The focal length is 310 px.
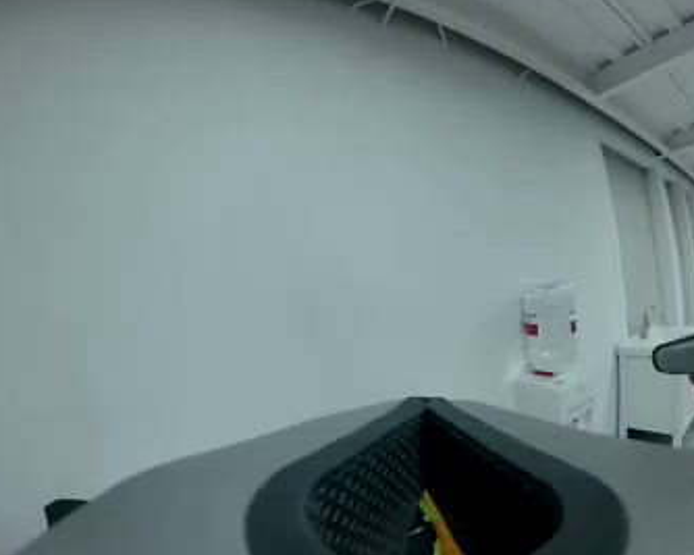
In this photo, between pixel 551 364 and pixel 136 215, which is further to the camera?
pixel 551 364

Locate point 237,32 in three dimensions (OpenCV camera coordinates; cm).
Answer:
(-51.9, -102.0, 112.1)

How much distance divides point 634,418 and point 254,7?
3.438 m

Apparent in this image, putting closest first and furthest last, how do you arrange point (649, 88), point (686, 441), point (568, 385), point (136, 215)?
point (136, 215) → point (568, 385) → point (686, 441) → point (649, 88)

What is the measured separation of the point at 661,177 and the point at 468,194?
3731 millimetres

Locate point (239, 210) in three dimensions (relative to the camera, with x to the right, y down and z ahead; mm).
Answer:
(-380, -226, 1095)

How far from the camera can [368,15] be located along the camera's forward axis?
133.7 centimetres

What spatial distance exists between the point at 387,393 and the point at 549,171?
1.692 meters

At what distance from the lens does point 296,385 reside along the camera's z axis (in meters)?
1.103

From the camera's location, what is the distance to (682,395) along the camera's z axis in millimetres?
1318

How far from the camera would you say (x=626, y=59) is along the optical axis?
1.449 meters

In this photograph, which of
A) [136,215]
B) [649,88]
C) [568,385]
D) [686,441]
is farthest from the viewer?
[649,88]

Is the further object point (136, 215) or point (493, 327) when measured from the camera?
point (493, 327)

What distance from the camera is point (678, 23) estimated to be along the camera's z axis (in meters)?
0.970

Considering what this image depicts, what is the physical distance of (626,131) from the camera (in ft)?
7.626

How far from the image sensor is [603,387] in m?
1.684

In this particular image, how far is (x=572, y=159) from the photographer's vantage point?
1804 millimetres

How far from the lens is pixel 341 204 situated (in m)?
1.211

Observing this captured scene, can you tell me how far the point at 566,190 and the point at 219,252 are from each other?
2076mm

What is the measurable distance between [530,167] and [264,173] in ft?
5.000

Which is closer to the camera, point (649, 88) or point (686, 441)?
point (686, 441)

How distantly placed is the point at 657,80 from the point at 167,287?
3.748m

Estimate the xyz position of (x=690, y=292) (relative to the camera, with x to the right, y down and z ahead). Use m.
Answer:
(4.793, 0.371, 2.833)
